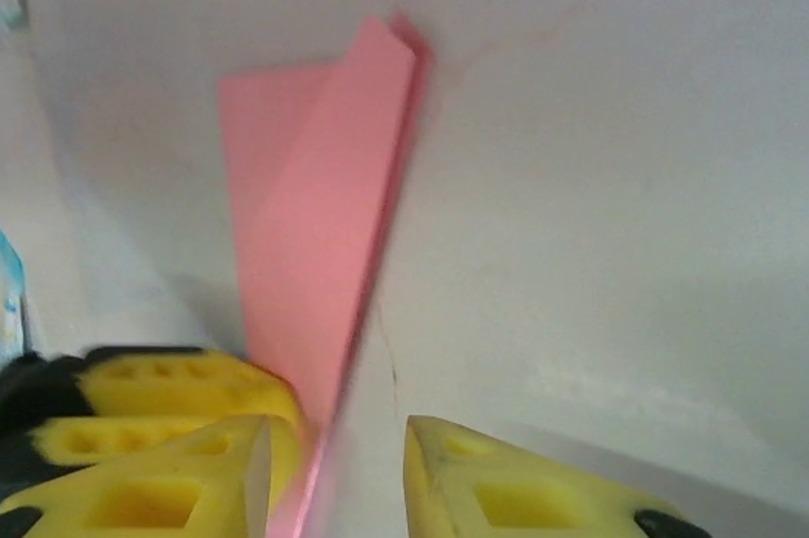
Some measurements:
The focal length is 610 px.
> How far up or down in the gripper frame must the TCP shift to be aligned with the pink paper at pixel (312, 134)?
Shift 2.4 centimeters up to line up.
> Which way, and how far, should the hand shift sideways to be centered on the pink paper at pixel (312, 134)?
Best guess: 0.6 centimeters to the left.
> In the direction the gripper is pointing, how far off is the pink paper at pixel (312, 134)?
8.0 centimeters forward.
